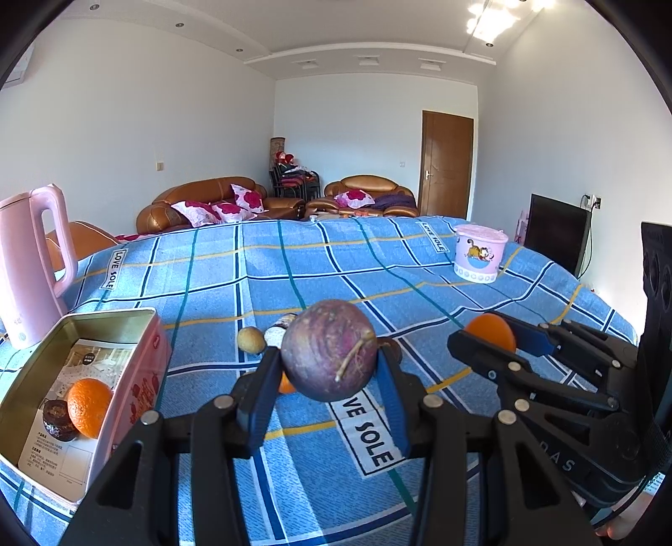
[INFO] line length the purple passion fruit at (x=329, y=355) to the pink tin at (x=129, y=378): 0.15 metres.
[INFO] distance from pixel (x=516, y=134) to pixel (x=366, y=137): 2.43 metres.
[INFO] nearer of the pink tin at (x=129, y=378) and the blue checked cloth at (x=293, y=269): The pink tin.
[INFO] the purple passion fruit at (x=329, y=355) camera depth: 0.10 metres.
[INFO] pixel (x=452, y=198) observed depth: 3.82 metres.
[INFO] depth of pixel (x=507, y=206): 2.63 metres.
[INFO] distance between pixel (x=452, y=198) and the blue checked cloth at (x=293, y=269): 4.32 metres.
